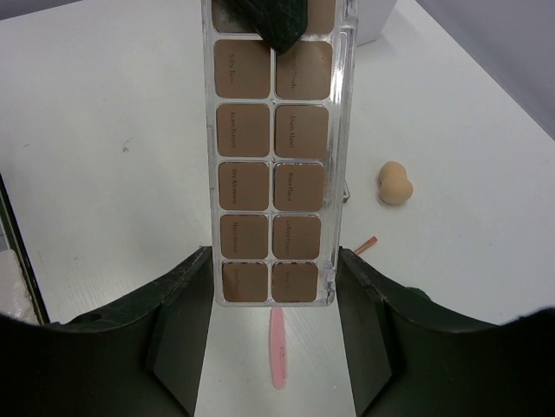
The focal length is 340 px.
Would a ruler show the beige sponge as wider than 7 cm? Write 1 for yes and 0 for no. 0
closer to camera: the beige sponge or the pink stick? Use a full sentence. Of the pink stick and the beige sponge, the one nearer the lens is the pink stick.
